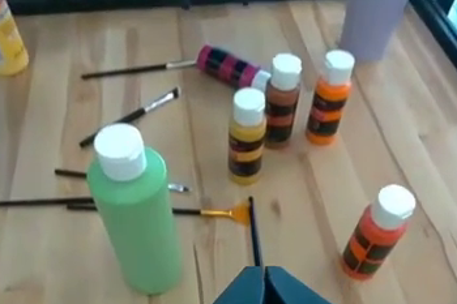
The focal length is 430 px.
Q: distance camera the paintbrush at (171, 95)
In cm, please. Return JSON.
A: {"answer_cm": 50.1}
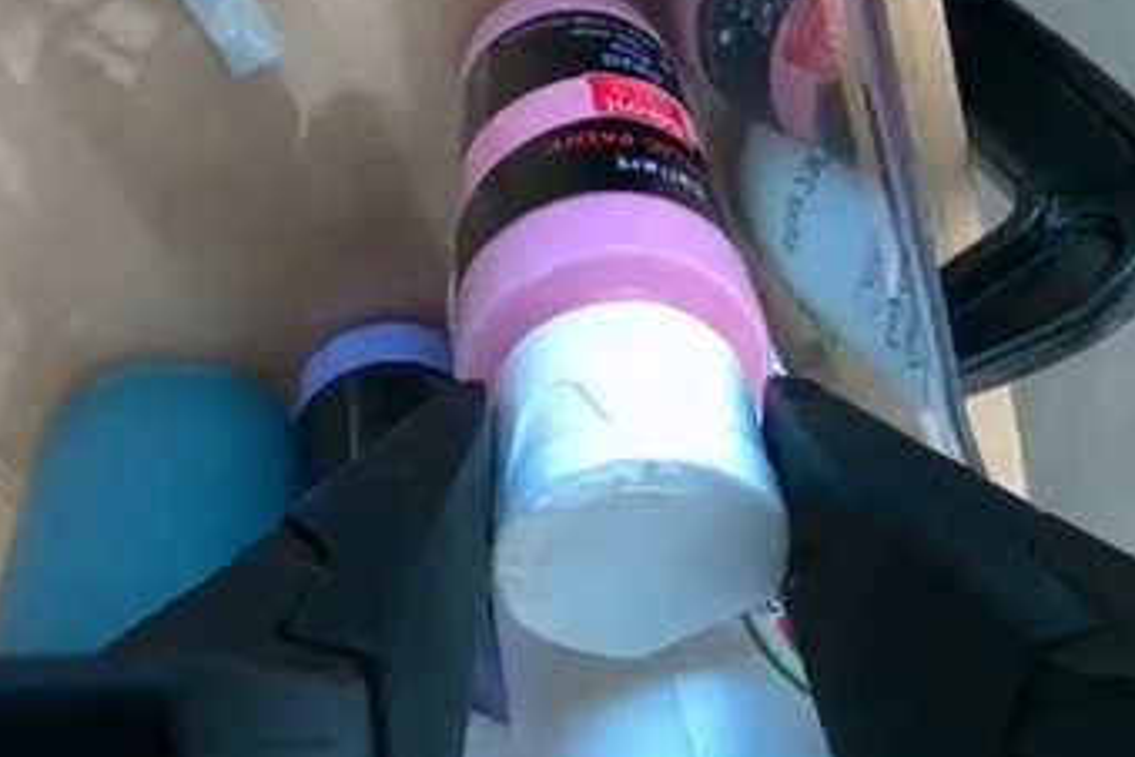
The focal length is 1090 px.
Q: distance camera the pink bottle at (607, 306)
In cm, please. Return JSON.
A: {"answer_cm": 9.9}
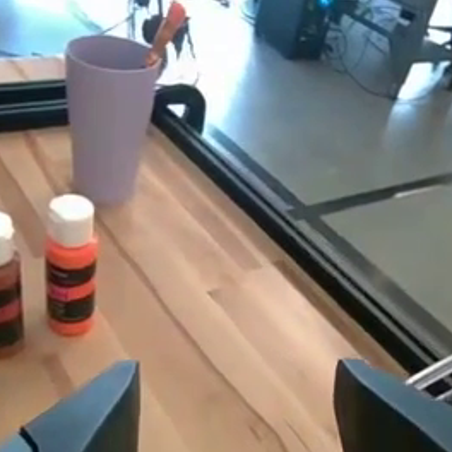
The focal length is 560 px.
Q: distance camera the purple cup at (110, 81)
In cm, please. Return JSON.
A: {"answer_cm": 43.5}
